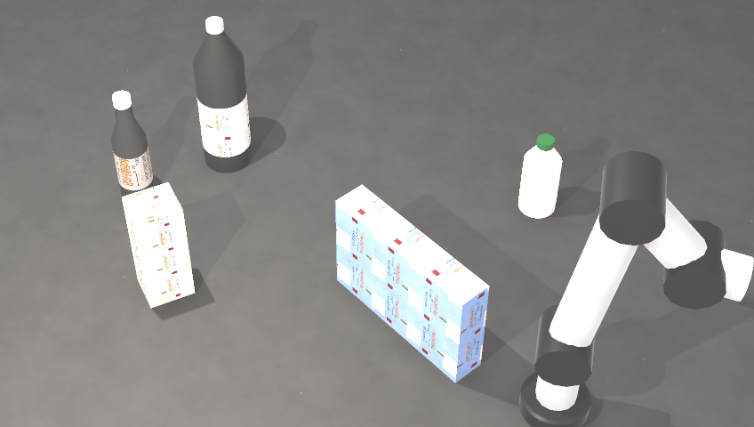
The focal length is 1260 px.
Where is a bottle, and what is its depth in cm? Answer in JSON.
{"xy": [540, 179], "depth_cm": 216.3}
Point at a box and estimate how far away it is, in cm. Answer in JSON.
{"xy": [159, 244], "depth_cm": 198.8}
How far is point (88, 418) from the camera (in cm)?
192.7
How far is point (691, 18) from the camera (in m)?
2.64
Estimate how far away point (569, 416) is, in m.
1.90
